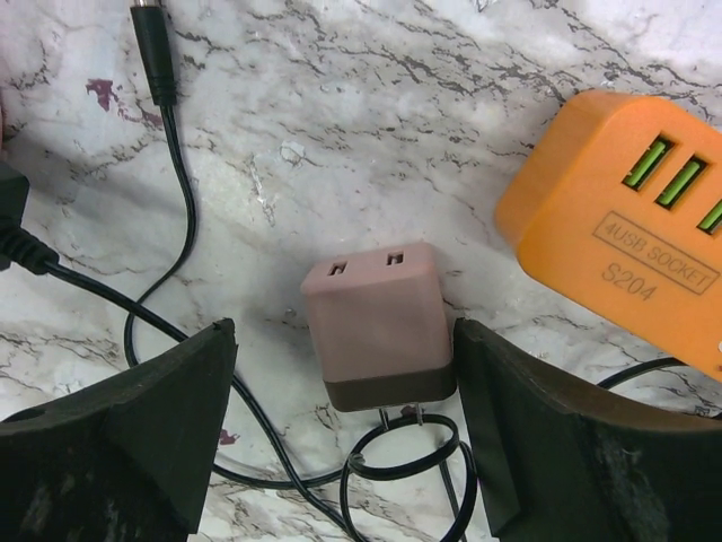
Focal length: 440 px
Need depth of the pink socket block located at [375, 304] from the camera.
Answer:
12.5 cm.
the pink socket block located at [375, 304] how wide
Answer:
3.9 cm.
